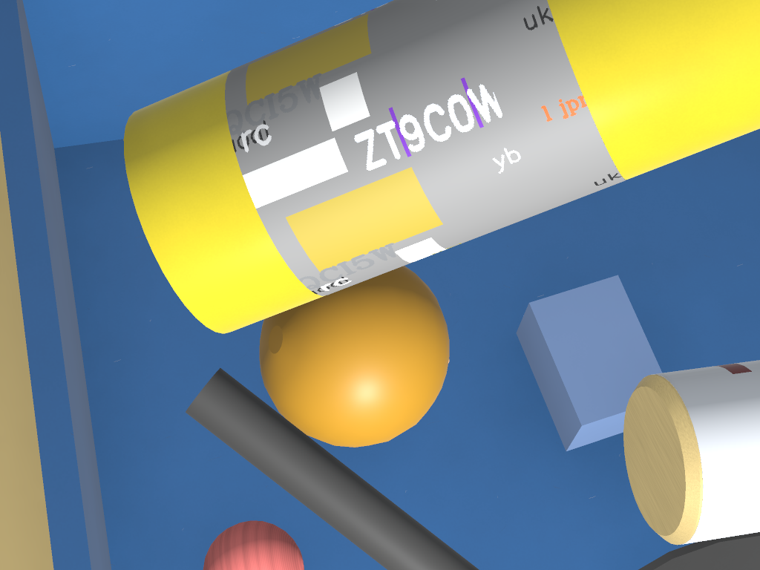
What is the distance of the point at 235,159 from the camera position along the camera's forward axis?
544mm

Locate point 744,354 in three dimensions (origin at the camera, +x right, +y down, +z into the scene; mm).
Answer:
(161, 31, 718)

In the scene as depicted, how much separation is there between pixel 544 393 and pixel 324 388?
5.32 inches

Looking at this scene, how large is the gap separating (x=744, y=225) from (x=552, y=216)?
0.089m

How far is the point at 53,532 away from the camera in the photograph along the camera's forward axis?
49.2 centimetres

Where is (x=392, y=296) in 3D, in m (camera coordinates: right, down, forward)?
(0.005, 0.004, 0.604)

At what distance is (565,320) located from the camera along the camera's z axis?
680 mm

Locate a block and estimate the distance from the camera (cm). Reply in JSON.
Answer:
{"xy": [586, 358], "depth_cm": 67.4}

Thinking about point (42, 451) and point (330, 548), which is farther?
point (330, 548)

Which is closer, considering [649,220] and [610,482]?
[610,482]

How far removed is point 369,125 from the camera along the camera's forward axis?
532 mm

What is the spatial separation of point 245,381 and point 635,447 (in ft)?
0.554

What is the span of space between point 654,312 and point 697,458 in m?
0.138

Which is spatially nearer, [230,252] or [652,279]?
[230,252]

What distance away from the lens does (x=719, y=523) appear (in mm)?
606

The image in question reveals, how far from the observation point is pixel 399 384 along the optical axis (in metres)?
0.602

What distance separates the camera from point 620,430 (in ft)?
2.276

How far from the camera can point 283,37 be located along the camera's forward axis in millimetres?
683
